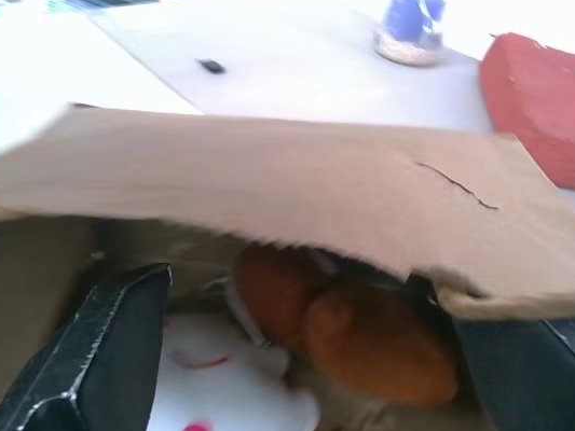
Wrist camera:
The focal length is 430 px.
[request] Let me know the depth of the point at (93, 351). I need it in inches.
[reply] The point at (93, 351) sits about 2.4 inches away.
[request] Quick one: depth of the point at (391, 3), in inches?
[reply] About 20.4 inches.
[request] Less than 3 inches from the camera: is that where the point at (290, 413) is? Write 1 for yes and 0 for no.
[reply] 0
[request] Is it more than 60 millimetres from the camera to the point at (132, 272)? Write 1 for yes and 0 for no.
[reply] 1
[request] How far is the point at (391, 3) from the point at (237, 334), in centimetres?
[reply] Roughly 47.5 centimetres in a straight line.
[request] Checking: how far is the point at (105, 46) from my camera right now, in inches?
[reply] Approximately 18.6 inches.
